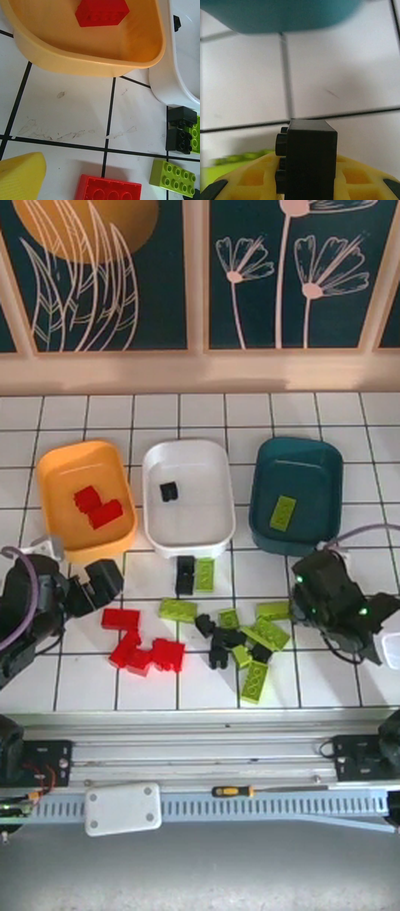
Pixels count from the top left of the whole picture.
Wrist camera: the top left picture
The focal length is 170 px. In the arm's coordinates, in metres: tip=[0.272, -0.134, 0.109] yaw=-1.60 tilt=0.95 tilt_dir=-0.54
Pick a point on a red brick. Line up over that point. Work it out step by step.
Red brick: at (110, 190)
Where the gripper would land: (72, 158)
Offset right in the picture: about 0.034 m
Offset up in the picture: about -0.030 m
Picture right, in the arm's axes = (cos(yaw), sin(yaw)) = (cos(-1.60), sin(-1.60)) = (-0.029, -1.000)
Picture up, in the arm's axes = (-sin(yaw), cos(yaw)) = (1.000, -0.029)
Move = offset right * picture right + offset up * picture up = 0.034 * (-0.029, -1.000) + (-0.030) * (1.000, -0.029) = (-0.031, -0.033) m
New position = tip + move = (0.272, -0.134) + (-0.031, -0.033) = (0.241, -0.167) m
Distance to move = sqrt((-0.031)^2 + (-0.033)^2) = 0.045 m
Lined up to begin with (within 0.02 m)? 0.045 >= 0.02, so no
